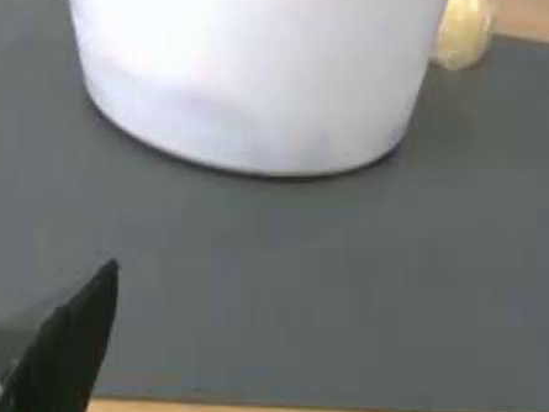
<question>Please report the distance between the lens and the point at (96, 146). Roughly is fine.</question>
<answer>29 cm</answer>
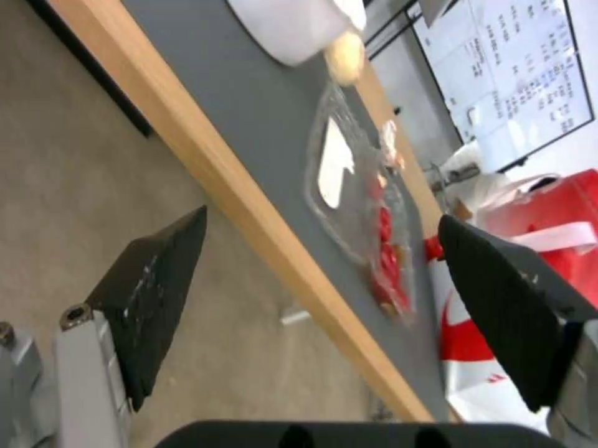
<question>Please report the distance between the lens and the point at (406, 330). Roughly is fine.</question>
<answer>41 cm</answer>
